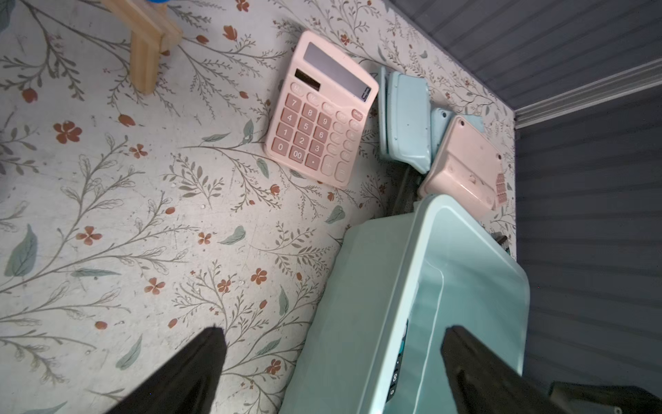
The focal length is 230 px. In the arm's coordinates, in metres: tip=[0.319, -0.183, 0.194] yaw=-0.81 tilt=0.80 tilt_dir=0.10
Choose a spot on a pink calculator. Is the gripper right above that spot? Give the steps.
Pink calculator: pixel (319, 110)
Going straight down, the gripper lands at: (239, 278)
Error right in the image: about 0.079 m
Error up in the image: about 0.186 m
Image right, in the arm's axes = (cos(yaw), sin(yaw)) = (cos(-0.81), sin(-0.81)) = (0.689, -0.724)
Image up, in the arm's axes = (-sin(yaw), cos(yaw)) = (0.724, 0.689)
Move = error right * image right + error up * image up = 0.079 * (0.689, -0.724) + 0.186 * (0.724, 0.689) = (0.189, 0.071) m
New position = tip + move = (0.319, -0.183) + (0.189, 0.071) = (0.508, -0.112) m
Length of the move = sqrt(0.189^2 + 0.071^2) = 0.202 m
Lined up (within 0.02 m)? 0.202 >= 0.02, so no
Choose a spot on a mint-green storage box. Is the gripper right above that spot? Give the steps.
Mint-green storage box: pixel (358, 286)
Going straight down, the gripper lands at: (239, 278)
Error right in the image: about 0.096 m
Error up in the image: about -0.005 m
Image right, in the arm's axes = (cos(yaw), sin(yaw)) = (cos(-0.81), sin(-0.81)) = (0.689, -0.724)
Image up, in the arm's axes = (-sin(yaw), cos(yaw)) = (0.724, 0.689)
Move = error right * image right + error up * image up = 0.096 * (0.689, -0.724) + (-0.005) * (0.724, 0.689) = (0.063, -0.073) m
New position = tip + move = (0.319, -0.183) + (0.063, -0.073) = (0.382, -0.256) m
Length of the move = sqrt(0.063^2 + (-0.073)^2) = 0.096 m
Lined up (within 0.02 m)? 0.096 >= 0.02, so no
